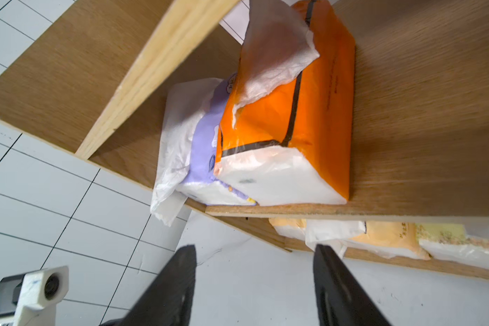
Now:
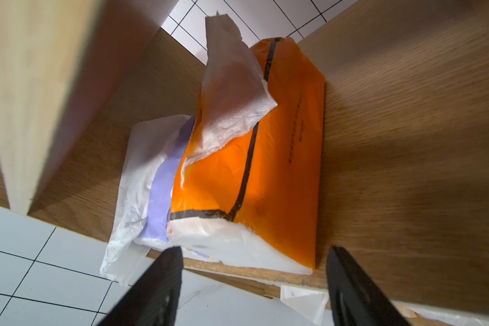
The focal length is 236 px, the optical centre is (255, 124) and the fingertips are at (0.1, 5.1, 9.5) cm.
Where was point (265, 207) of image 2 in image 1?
[312, 139]
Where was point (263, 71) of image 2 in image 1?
[306, 25]
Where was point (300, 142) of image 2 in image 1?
[335, 94]
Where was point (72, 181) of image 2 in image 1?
[121, 133]
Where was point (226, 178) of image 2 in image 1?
[274, 119]
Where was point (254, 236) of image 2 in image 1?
[304, 161]
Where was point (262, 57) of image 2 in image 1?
[302, 16]
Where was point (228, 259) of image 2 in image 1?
[267, 197]
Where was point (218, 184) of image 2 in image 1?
[267, 124]
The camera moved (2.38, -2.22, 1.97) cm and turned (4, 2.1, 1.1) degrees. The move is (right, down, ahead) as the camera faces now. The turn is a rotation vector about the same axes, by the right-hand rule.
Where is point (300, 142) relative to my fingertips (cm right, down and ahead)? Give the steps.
Match in image 1: (335, 94)
Lens distortion: small, but non-square pixels can throw off triangulation
Estimated depth ~ 16.8 cm
Right of the camera = (x - centre x) * depth / focal length = (300 - 255) * 16.8 / 236 = 3.2 cm
Down from the camera = (y - centre y) * depth / focal length = (142 - 124) * 16.8 / 236 = 1.3 cm
Offset = (right, down, depth) - fingertips = (3.2, 1.3, 16.8) - (0.1, 5.1, 9.5) = (3.1, -3.8, 7.3) cm
Would the fingertips close on that exact spot? no
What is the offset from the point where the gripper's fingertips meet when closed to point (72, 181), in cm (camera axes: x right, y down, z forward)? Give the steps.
Match in image 1: (121, 133)
Lens distortion: small
Without the rotation = (121, 133) rotated by (-4, -2.1, -1.1) degrees = (109, 153)
Shift in x = 109 - 72 = 37 px
Pixels from centre = 109 - 255 = -146 px
Depth = (focal length * move right - pixels from centre * move ahead) / shift = (236 * 2.38 - (-146) * 1.97) / 37 = (561.68 - (-287.62)) / 37 = 849.3 / 37 = 23.0 cm
Right of the camera ~ -17.9 cm
Down from the camera ~ 5.2 cm
Offset = (right, down, depth) - fingertips = (-17.9, 5.2, 23.0) - (0.1, 5.1, 9.5) = (-18.0, 0.1, 13.5) cm
Would the fingertips close on that exact spot? no
